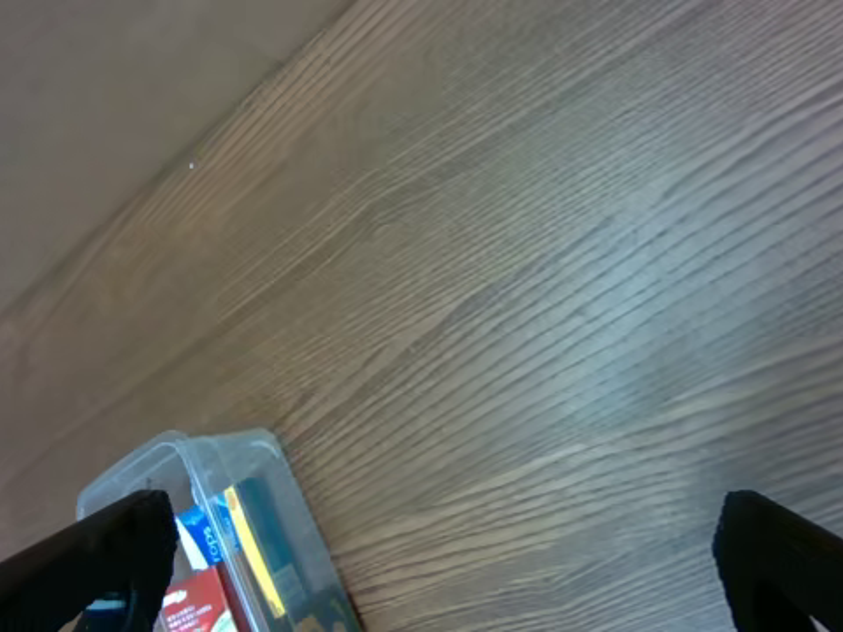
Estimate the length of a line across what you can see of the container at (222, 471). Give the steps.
Actual span ≈ 19.2 cm
Edges: (135, 449), (345, 594)
Apparent span = √((345 - 135)² + (594 - 449)²) = 255 px
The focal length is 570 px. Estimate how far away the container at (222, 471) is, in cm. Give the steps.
Distance from the camera = focal length · actual span / apparent span = 570 · 19.2 / 255 = 42.9 cm
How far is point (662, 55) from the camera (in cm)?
34.9
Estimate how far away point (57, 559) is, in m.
0.068
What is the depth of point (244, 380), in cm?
48.9
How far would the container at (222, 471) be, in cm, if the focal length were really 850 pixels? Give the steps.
Distance from the camera = focal length · actual span / apparent span = 850 · 19.2 / 255 = 64.0 cm
